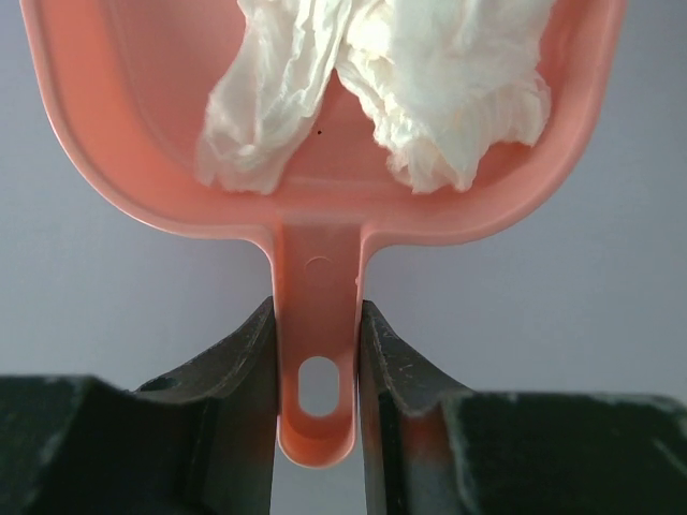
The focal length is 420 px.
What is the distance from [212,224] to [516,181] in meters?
0.09

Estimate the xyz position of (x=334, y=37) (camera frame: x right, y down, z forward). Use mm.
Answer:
(-2, -66, 124)

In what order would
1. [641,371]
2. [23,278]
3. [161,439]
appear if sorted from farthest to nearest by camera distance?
[641,371] > [23,278] > [161,439]

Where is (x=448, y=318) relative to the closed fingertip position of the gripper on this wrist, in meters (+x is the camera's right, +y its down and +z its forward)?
(0.058, 0.011, 0.058)

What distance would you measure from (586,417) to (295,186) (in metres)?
0.11

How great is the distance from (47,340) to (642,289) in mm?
305

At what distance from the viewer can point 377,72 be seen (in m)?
0.12

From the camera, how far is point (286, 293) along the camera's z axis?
0.12m

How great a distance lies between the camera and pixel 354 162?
13.0 cm

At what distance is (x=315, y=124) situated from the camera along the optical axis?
0.422 ft

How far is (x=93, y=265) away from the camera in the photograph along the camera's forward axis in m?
0.20

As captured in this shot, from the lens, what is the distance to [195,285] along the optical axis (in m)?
0.20

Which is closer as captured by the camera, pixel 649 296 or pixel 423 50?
pixel 423 50

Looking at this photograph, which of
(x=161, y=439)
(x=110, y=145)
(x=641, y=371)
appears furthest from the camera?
(x=641, y=371)

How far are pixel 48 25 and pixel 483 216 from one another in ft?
0.39

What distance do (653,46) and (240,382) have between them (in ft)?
0.92

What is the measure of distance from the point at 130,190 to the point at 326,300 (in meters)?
0.06

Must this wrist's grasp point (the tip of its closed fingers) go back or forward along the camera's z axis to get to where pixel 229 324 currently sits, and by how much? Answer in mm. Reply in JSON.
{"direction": "forward", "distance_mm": 56}

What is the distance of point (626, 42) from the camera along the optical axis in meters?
0.22

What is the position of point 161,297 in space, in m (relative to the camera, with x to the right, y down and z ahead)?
(-0.087, 0.018, 0.202)

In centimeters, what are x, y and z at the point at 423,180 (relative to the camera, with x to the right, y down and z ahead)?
(2.4, -2.3, 12.4)

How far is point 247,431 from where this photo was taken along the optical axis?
8.1 cm

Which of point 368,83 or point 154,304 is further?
point 154,304

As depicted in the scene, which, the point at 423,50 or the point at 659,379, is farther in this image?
the point at 659,379

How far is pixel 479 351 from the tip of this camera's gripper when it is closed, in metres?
0.10

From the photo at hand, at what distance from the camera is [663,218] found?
9.04 inches

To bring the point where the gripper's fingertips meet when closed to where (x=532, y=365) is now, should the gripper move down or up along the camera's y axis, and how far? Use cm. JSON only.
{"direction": "down", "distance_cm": 3.6}
